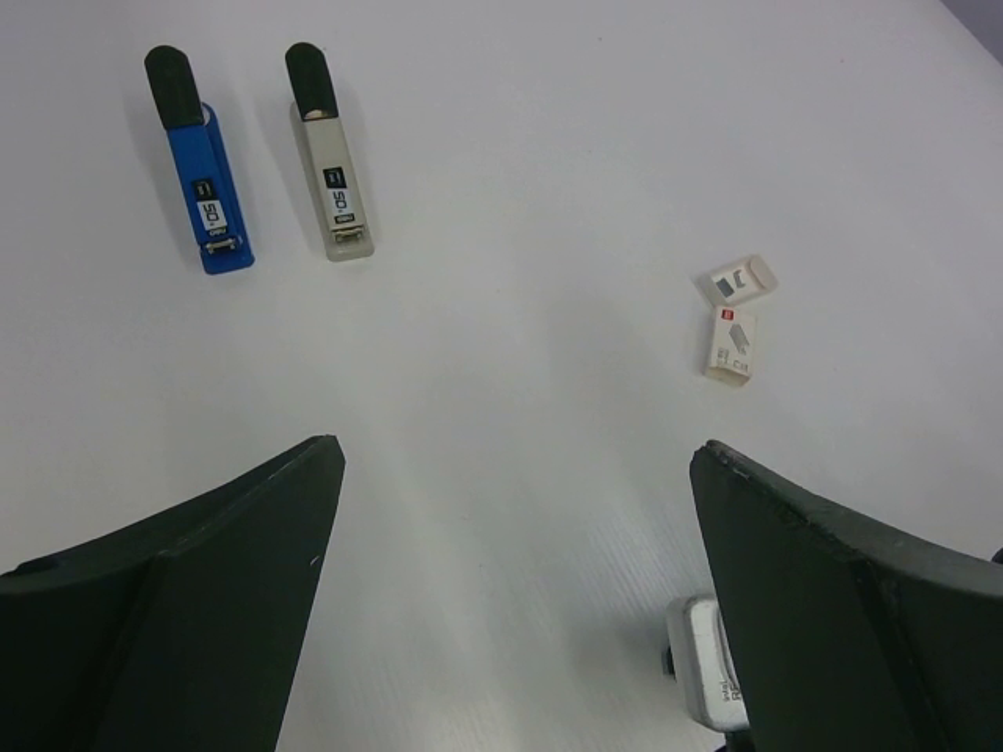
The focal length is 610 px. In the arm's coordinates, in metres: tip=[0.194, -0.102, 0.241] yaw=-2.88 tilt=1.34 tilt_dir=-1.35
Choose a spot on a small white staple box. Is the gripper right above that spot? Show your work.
Small white staple box: pixel (732, 343)
Going straight down, the gripper lands at: (453, 586)
Error right in the image: about 0.188 m
Error up in the image: about 0.166 m
Image right, in the arm's axes = (cos(yaw), sin(yaw)) = (cos(-2.88), sin(-2.88)) = (-0.966, -0.259)
Image up, in the arm's axes = (-sin(yaw), cos(yaw)) = (0.259, -0.966)
Move = error right * image right + error up * image up = 0.188 * (-0.966, -0.259) + 0.166 * (0.259, -0.966) = (-0.139, -0.209) m
Target = tip + move = (0.194, -0.102) + (-0.139, -0.209) = (0.055, -0.311) m
Length of the move = sqrt((-0.139)^2 + (-0.209)^2) = 0.251 m
Lined up (within 0.02 m)? 0.251 >= 0.02, so no
